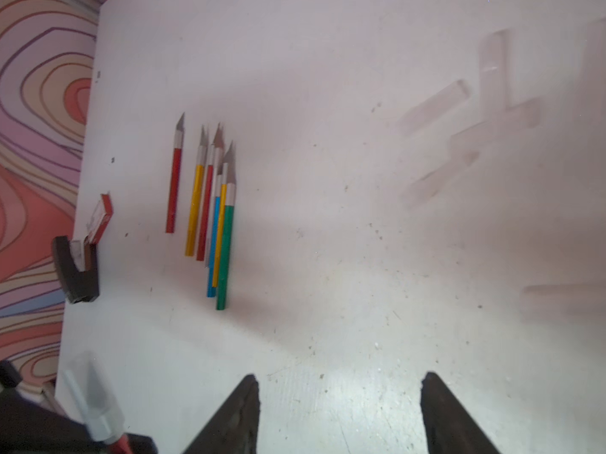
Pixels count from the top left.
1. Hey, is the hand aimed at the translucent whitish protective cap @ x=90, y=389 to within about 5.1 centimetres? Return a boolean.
False
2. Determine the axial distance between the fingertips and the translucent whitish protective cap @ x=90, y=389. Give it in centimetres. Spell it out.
Two centimetres
